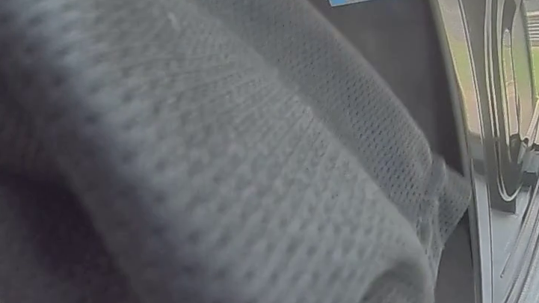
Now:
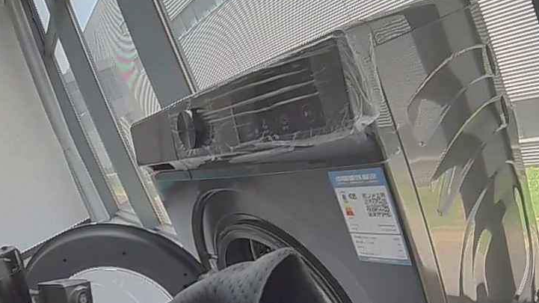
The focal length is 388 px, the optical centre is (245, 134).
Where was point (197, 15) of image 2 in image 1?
out of view
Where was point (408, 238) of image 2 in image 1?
out of view
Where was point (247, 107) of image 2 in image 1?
out of view
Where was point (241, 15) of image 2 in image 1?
out of view
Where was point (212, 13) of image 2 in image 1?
out of view
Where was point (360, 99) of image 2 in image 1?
out of view
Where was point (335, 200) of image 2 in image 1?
out of view
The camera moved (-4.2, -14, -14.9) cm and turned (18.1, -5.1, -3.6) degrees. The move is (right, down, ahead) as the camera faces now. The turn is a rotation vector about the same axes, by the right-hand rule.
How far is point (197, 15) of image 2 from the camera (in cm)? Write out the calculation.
Match in image 1: out of view, so can't triangulate
Depth by eye ~ 148.8 cm
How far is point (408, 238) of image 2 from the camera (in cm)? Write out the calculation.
Match in image 1: out of view, so can't triangulate
Depth by eye ~ 35.0 cm
